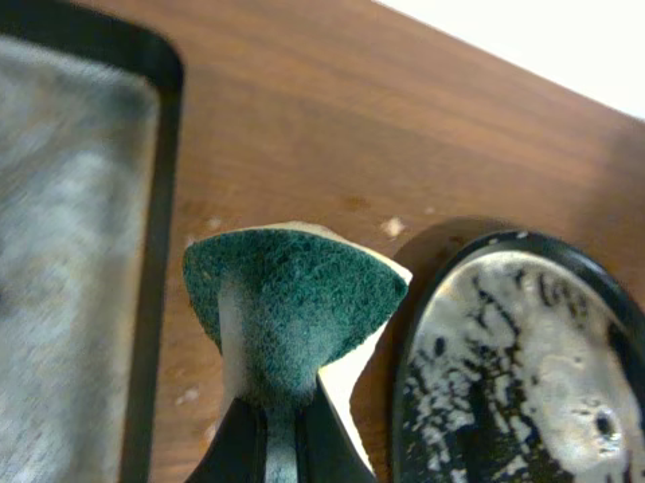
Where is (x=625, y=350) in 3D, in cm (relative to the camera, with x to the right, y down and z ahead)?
(28.5, 10.4, 43.4)

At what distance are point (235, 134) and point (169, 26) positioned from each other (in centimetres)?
9.2

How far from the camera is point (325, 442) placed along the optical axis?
0.067m

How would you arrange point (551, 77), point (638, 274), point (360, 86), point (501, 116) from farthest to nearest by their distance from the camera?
point (551, 77), point (638, 274), point (501, 116), point (360, 86)

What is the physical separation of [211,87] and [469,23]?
1.031 ft

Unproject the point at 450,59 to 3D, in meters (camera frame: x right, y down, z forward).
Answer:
(0.132, -0.188, 0.462)

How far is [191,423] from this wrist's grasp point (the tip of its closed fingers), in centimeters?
15.3

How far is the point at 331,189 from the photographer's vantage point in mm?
322

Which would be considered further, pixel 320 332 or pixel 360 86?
pixel 360 86

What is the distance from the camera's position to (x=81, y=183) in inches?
8.89

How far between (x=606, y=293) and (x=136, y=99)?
443mm

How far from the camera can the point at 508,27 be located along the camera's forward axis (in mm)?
482

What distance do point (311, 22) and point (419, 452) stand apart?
34.3 centimetres

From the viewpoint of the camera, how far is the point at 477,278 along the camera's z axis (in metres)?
0.362

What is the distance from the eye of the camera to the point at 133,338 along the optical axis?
0.703 feet

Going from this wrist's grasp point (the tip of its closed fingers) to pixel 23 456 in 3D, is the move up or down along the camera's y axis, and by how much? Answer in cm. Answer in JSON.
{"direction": "down", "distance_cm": 6.0}

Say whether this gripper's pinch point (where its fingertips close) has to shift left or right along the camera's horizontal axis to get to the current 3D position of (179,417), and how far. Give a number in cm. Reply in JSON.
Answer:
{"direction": "left", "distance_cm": 6.5}

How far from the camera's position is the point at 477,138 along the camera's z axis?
439 millimetres

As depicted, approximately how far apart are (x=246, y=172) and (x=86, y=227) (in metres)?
0.109

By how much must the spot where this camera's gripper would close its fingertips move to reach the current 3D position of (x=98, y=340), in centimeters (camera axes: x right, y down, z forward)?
(-10.1, 1.5, 11.1)

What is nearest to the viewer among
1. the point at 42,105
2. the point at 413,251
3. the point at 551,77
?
the point at 42,105

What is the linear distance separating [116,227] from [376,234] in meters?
0.183

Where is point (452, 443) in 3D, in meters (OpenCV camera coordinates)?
(0.086, 0.135, 0.297)

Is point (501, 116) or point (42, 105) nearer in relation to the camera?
point (42, 105)

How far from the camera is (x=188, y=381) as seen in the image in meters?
0.228

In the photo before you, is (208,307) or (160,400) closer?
(208,307)

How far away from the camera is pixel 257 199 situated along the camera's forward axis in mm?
287
